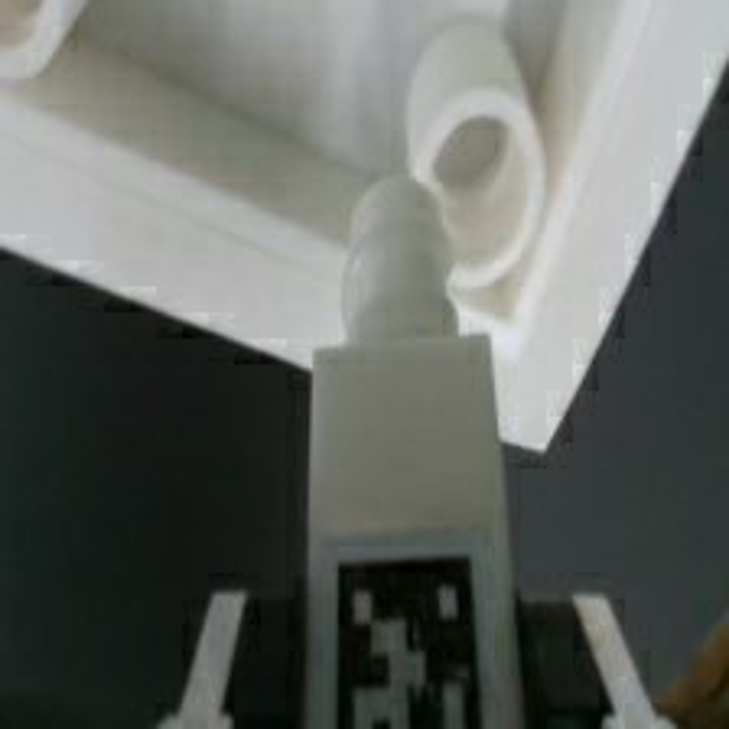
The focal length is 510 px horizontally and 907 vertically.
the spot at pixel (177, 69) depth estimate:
14.4 centimeters
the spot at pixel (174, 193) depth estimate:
13.0 centimeters
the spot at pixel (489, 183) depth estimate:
14.9 centimeters
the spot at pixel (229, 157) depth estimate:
13.8 centimeters
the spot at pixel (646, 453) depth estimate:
20.6 centimeters
